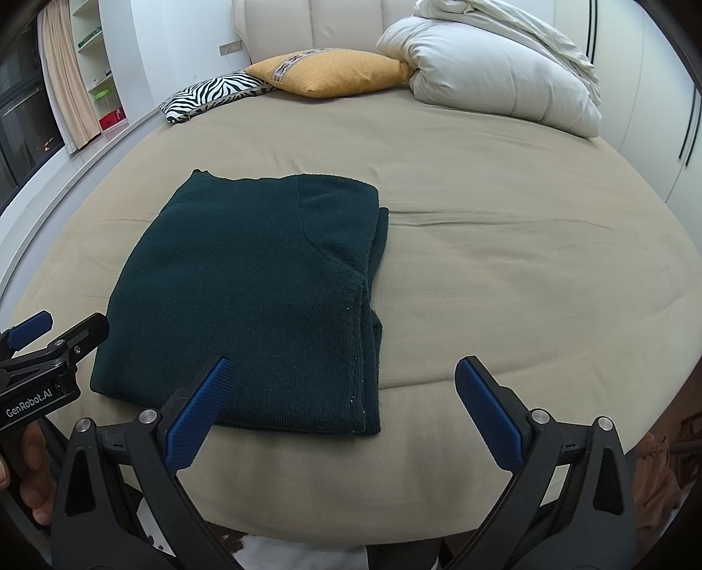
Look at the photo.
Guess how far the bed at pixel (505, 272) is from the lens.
The bed at pixel (505, 272) appears at a camera distance of 21.8 cm.

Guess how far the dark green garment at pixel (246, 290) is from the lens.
The dark green garment at pixel (246, 290) appears at a camera distance of 18.6 cm.

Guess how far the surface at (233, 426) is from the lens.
The surface at (233, 426) appears at a camera distance of 14.9 cm.

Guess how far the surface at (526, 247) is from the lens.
The surface at (526, 247) appears at a camera distance of 23.7 cm.

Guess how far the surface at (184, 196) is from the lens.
The surface at (184, 196) appears at a camera distance of 27.0 cm.

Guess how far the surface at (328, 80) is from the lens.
The surface at (328, 80) appears at a camera distance of 51.2 cm.

